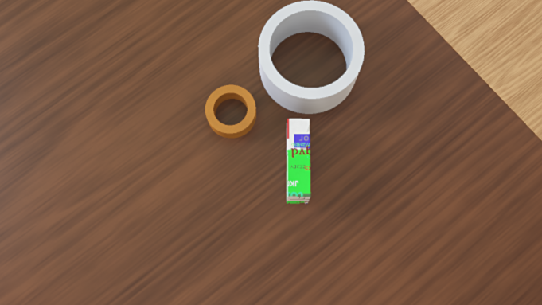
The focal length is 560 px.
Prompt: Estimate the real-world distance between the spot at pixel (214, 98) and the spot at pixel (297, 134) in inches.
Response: 3.6

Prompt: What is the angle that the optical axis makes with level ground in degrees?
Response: 78

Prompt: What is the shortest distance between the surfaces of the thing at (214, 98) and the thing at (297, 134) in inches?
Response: 1.2

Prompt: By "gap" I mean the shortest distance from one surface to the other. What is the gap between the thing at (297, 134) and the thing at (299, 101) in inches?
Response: 0.7

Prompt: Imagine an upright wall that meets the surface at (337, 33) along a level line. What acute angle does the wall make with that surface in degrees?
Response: 0

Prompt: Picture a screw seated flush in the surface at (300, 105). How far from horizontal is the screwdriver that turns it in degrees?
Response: 0

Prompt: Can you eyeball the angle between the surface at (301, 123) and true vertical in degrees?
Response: 89

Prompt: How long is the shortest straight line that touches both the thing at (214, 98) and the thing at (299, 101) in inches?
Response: 0.7

